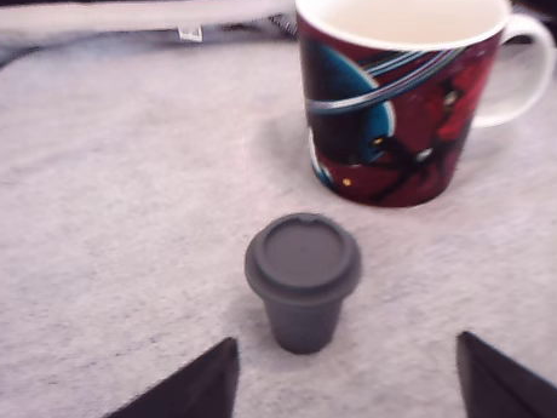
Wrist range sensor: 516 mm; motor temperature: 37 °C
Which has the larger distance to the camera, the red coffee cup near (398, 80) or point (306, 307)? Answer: The red coffee cup near (398, 80), I'd say.
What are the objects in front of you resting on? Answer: A light grey, fabric-like surface
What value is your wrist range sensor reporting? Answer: 516 mm
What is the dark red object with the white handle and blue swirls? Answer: It is a mug with a colourful printed design.
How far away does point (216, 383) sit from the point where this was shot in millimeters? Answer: Its depth is about 113 mm.
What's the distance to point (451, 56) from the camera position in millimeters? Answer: Close to 192 mm.
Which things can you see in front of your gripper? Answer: I can see a patterned mug and a small dark grey lidded cup on a light grey surface.
